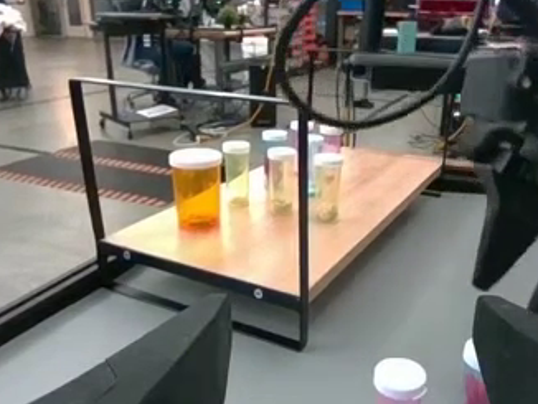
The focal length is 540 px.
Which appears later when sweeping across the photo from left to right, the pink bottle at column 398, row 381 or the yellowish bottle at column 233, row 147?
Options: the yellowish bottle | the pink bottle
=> the pink bottle
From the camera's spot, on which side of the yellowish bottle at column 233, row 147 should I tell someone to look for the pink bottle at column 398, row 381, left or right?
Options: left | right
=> right
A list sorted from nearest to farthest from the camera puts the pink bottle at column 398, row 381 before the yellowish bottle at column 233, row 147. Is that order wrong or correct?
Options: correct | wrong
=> correct
